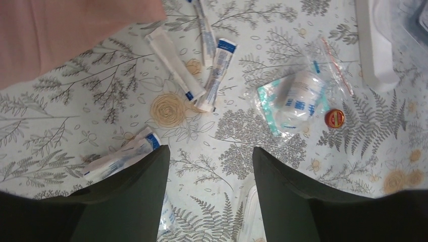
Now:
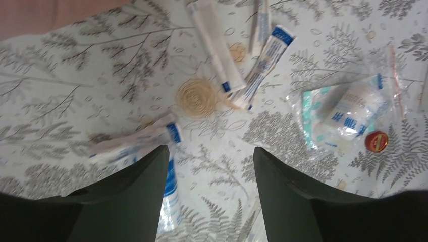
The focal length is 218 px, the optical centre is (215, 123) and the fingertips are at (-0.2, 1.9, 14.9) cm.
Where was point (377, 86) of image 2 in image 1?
[316, 71]
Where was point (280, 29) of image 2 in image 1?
[224, 42]
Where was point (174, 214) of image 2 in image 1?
[165, 213]
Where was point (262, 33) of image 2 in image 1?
[210, 47]
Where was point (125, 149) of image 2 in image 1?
[114, 163]
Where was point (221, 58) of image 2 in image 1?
[179, 73]
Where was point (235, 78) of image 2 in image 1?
[195, 87]
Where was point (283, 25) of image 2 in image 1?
[226, 38]
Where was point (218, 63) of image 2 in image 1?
[178, 78]
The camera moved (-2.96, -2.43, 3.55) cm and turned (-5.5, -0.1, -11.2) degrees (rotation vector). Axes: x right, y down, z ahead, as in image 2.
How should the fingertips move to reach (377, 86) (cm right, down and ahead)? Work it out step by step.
Same point in image 1: (316, 71)
Lens distortion: small
Without the rotation = (316, 71) rotated by (5.5, 0.1, 11.2) degrees = (329, 70)
Disparity in x = 329 - 377 = -48 px
Pixels from centre = 329 - 215 = 114 px
Depth = (focal length * move right - pixels from centre * move ahead) / disparity = (218 * (-2.96) - 114 * 3.55) / (-48) = (-645.28 - 404.7) / (-48) = -1049.98 / (-48) = 21.9 cm
Right of the camera ~ 16.5 cm
Down from the camera ~ -3.8 cm
From the fingertips = (right, down, depth) - fingertips = (16.5, -3.8, 21.9) - (-0.2, 1.9, 14.9) = (16.7, -5.7, 7.0) cm
Between the fingers? no
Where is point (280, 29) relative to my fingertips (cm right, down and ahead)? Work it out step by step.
Same point in image 1: (224, 42)
Lens distortion: small
Without the rotation = (224, 42) rotated by (5.5, 0.1, 11.2) degrees = (243, 21)
Disparity in x = 243 - 280 = -37 px
Pixels from centre = 243 - 215 = 28 px
Depth = (focal length * move right - pixels from centre * move ahead) / disparity = (218 * (-2.96) - 28 * 3.55) / (-37) = (-645.28 - 99.4) / (-37) = -744.68 / (-37) = 20.1 cm
Right of the camera = (x - centre x) * depth / focal length = (280 - 215) * 20.1 / 218 = 6.0 cm
Down from the camera = (y - centre y) * depth / focal length = (29 - 123) * 20.1 / 218 = -8.7 cm
From the fingertips = (right, down, depth) - fingertips = (6.0, -8.7, 20.1) - (-0.2, 1.9, 14.9) = (6.2, -10.6, 5.2) cm
Between the fingers? no
